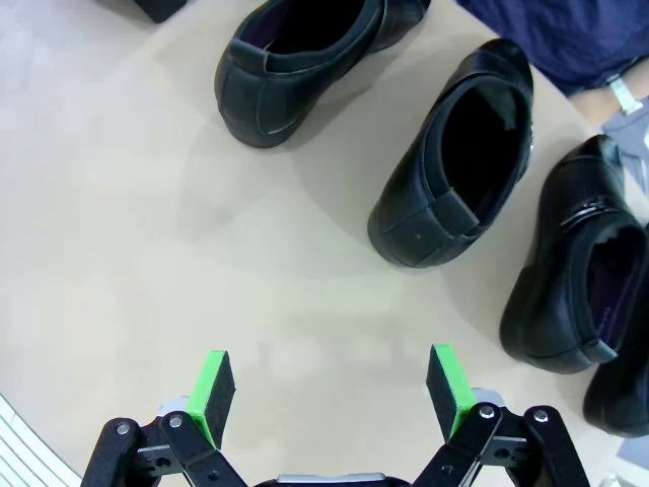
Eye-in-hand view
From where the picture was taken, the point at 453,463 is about 0.074 m away.
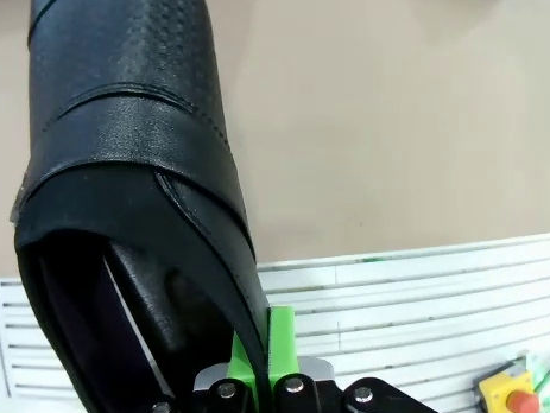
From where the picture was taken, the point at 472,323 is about 0.559 m away.
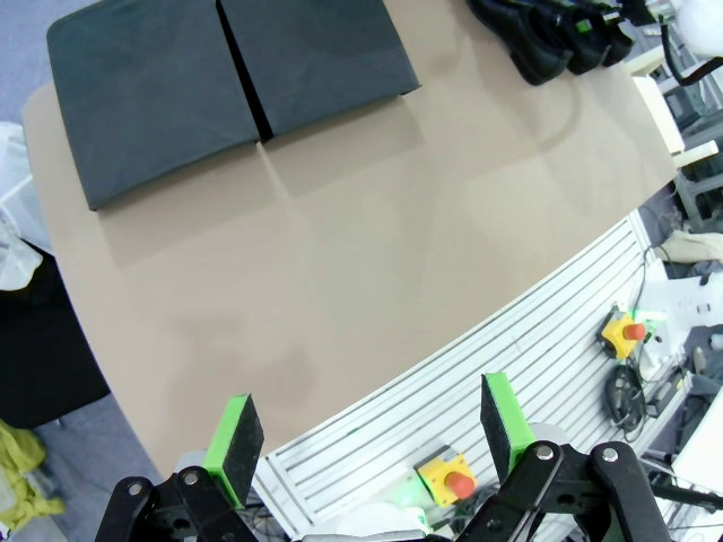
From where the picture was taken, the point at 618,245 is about 0.850 m away.
